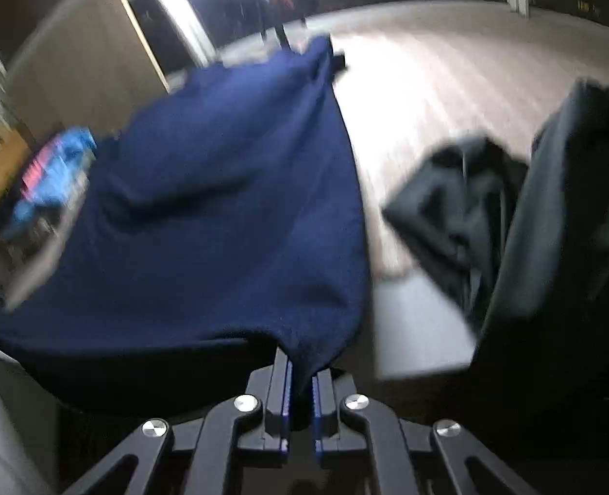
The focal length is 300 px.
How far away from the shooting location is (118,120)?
58.8 cm

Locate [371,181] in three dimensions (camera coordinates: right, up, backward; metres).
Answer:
(0.056, 0.055, -0.243)

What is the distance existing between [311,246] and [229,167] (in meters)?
0.14

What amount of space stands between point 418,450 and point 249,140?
30.9 cm

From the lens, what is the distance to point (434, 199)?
19.2 cm

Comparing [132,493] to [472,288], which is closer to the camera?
[132,493]

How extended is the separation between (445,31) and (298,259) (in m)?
0.54

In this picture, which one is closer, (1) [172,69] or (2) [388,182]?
(2) [388,182]

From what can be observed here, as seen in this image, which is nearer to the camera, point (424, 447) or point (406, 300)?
point (424, 447)

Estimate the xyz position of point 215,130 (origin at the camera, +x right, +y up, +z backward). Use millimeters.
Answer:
(-107, 144, -333)

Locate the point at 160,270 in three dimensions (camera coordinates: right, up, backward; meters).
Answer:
(-0.128, -0.019, -0.244)

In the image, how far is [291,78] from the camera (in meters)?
0.36

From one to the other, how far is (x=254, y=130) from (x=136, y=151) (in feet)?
0.68

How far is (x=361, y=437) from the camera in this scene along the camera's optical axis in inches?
2.53

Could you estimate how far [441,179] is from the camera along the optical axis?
19.3 cm

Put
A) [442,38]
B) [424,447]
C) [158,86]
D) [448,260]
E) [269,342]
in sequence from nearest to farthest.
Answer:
[424,447], [269,342], [448,260], [442,38], [158,86]

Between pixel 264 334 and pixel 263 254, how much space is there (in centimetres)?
10.2

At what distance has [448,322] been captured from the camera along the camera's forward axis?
171 mm

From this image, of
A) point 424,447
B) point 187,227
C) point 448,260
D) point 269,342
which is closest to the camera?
point 424,447

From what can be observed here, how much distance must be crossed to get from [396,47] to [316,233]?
40.2 centimetres

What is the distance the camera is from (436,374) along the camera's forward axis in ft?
0.53

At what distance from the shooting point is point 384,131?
27.3 cm

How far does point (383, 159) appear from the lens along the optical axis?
0.826 feet
